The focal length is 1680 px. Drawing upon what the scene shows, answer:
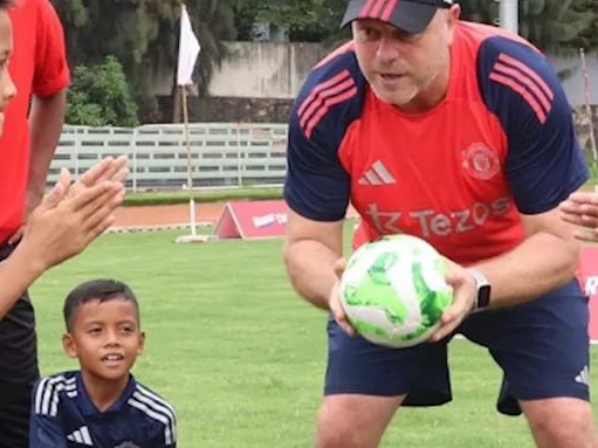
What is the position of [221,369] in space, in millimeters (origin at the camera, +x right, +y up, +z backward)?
(-562, -1061, -12366)

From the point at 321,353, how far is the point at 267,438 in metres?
3.35

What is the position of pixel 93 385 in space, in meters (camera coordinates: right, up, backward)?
(-0.71, -0.56, -5.93)

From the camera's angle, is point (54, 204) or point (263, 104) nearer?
point (54, 204)

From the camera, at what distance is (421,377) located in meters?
5.60

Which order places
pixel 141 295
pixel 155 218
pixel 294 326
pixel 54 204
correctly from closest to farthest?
pixel 54 204, pixel 294 326, pixel 141 295, pixel 155 218

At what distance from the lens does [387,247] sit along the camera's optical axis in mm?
4827

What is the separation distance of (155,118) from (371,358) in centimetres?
4233

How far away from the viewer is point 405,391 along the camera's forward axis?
5609 millimetres

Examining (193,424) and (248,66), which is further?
(248,66)

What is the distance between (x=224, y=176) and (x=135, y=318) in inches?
1509

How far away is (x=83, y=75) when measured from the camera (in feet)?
146

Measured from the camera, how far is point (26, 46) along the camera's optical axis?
5.96 m

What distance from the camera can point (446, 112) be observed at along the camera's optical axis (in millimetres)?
5436

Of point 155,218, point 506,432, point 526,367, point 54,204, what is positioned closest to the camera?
point 54,204

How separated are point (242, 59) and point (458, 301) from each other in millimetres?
44139

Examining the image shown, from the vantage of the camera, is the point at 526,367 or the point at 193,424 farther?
the point at 193,424

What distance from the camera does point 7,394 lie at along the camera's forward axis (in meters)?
5.98

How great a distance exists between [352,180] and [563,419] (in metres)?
1.06

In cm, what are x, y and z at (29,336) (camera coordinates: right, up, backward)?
(-94, -40, -601)

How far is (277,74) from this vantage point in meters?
49.5

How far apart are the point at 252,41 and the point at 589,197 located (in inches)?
1873

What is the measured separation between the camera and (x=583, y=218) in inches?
165
